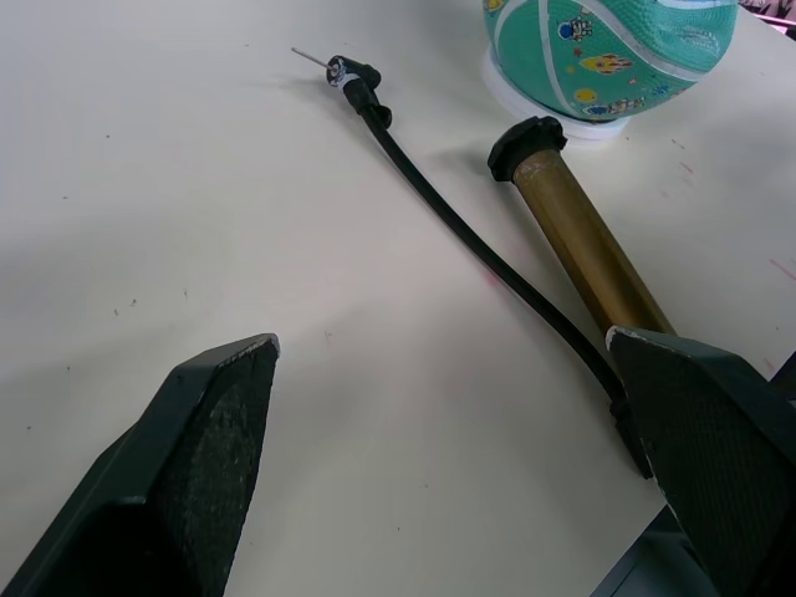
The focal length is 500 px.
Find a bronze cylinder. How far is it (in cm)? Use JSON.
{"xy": [615, 292], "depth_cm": 21.6}
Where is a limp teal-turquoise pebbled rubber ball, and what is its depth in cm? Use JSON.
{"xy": [606, 59], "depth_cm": 25.9}
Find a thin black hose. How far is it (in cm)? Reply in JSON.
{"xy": [565, 328], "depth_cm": 21.4}
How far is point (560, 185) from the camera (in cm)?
24.0
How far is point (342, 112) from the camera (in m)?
0.258
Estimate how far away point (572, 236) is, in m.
0.229
